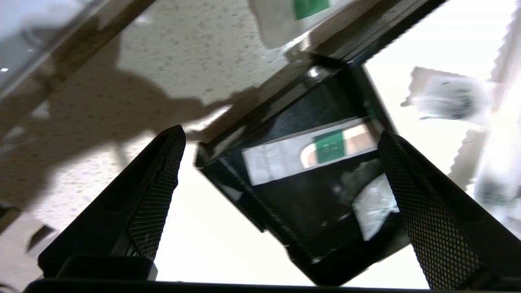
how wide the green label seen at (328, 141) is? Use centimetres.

About 3 centimeters

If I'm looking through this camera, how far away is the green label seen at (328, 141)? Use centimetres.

About 24 centimeters

